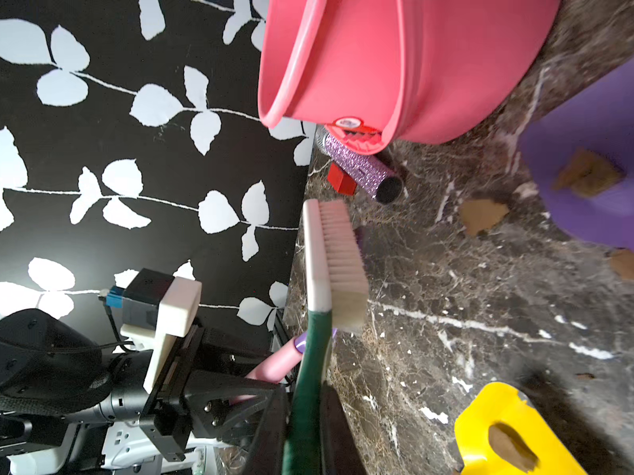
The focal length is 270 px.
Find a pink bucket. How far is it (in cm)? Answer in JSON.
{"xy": [439, 82], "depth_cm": 18.6}
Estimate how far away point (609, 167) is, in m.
0.147
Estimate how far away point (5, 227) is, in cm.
53.9
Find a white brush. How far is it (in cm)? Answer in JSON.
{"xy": [336, 263], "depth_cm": 12.5}
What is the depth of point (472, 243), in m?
0.229
